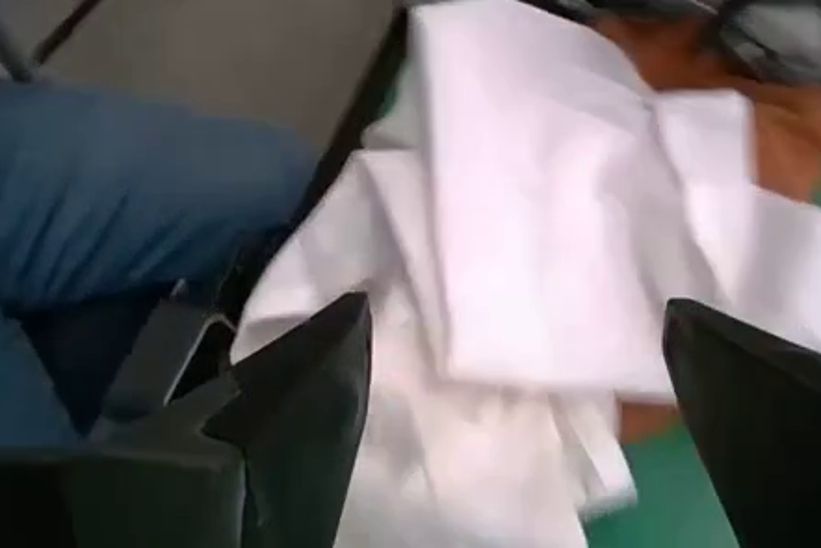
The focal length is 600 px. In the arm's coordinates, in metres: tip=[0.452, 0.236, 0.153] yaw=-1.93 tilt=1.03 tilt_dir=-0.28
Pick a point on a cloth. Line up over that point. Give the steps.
Cloth: at (547, 203)
Going straight down, the gripper lands at: (531, 469)
Gap right in the picture: about 0.012 m
Gap up in the picture: about 0.092 m
Picture right, in the arm's axes = (cos(yaw), sin(yaw)) = (cos(-1.93), sin(-1.93)) = (-0.352, -0.936)
Picture up, in the arm's axes = (-sin(yaw), cos(yaw)) = (0.936, -0.352)
Move = gap right * picture right + gap up * picture up = 0.012 * (-0.352, -0.936) + 0.092 * (0.936, -0.352) = (0.082, -0.044) m
Goal = tip + move = (0.452, 0.236) + (0.082, -0.044) = (0.534, 0.192) m
Length of the move = sqrt(0.082^2 + (-0.044)^2) = 0.093 m
Lined up before the move (within 0.02 m)? 0.093 >= 0.02, so no
